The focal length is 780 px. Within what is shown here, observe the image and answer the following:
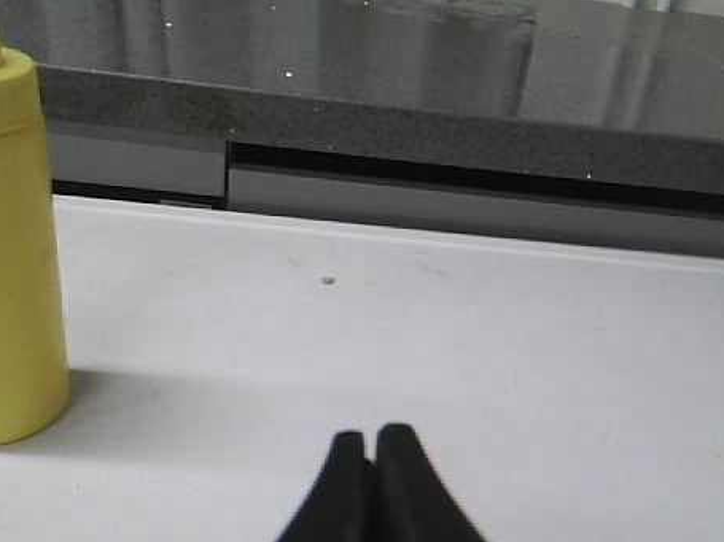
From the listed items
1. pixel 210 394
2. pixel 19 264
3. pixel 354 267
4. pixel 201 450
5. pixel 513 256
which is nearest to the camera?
pixel 19 264

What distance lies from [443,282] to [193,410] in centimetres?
20.6

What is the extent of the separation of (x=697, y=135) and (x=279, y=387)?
35.1 cm

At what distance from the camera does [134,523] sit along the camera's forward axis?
0.316 meters

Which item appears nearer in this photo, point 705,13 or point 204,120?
point 204,120

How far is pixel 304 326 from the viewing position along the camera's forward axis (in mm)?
461

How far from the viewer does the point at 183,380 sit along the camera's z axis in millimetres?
403

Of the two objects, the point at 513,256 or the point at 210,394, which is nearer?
the point at 210,394

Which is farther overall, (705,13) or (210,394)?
(705,13)

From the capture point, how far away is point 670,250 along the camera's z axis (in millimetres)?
604

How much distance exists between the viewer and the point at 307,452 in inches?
14.40

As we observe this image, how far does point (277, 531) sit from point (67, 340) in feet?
0.571

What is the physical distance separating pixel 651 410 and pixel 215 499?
0.772 feet

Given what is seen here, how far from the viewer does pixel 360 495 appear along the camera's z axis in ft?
0.301

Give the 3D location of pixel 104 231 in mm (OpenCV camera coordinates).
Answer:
(-176, -27, 539)

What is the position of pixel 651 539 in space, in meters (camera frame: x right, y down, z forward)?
(0.125, 0.116, 0.338)

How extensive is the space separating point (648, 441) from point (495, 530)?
11.1cm

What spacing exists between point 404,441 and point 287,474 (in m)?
0.255

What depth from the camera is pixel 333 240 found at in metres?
0.563

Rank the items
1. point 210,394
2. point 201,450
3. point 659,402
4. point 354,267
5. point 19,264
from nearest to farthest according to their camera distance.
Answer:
point 19,264
point 201,450
point 210,394
point 659,402
point 354,267

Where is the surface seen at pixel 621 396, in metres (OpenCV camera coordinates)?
(0.142, 0.069, 0.428)

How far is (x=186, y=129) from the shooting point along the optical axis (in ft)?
1.812

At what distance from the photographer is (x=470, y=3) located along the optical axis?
960 mm
